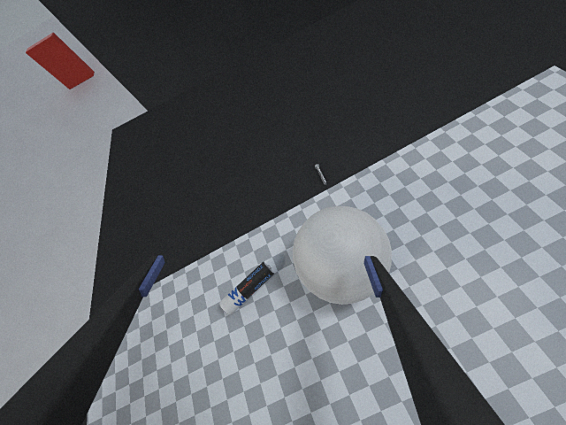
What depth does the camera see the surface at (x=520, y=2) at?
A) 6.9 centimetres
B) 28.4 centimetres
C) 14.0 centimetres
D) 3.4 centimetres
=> B
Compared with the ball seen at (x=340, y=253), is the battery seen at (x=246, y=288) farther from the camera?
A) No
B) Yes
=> B
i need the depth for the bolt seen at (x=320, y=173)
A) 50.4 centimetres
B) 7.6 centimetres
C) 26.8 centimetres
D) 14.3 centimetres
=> C
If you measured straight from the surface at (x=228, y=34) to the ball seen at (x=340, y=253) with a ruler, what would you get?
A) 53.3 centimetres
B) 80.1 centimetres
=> A
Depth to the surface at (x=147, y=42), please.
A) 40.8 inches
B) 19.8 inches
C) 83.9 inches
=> B
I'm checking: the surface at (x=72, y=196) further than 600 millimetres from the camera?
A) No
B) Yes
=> B
